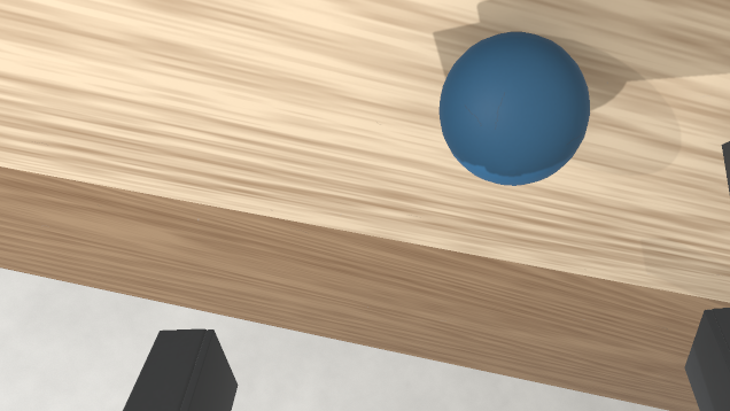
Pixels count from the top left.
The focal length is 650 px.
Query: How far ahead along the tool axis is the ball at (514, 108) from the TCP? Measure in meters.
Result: 0.063 meters
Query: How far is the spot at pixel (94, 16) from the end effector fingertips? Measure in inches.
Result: 6.1 inches
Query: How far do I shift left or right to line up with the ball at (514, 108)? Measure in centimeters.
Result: Right: 1.6 centimeters
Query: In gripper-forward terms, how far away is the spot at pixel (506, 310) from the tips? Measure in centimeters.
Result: 16.7 centimeters
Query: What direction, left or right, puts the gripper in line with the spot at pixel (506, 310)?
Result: Right
